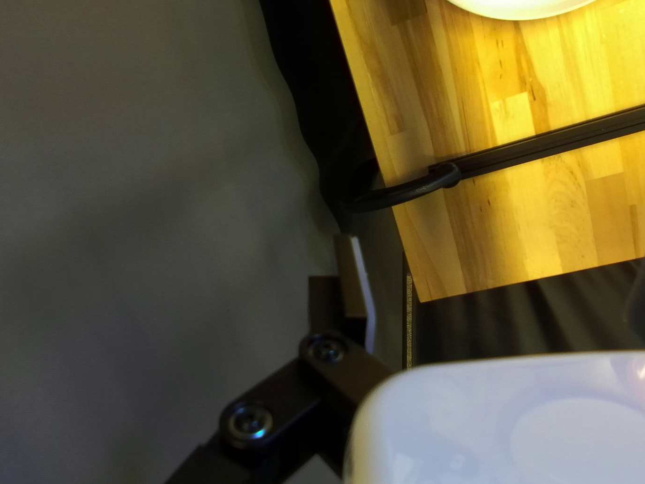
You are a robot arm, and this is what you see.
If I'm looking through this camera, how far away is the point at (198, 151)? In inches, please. 14.4
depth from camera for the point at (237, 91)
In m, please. 0.425
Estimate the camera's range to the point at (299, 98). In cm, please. 48.6
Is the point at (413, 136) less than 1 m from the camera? yep
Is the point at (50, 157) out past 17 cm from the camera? yep
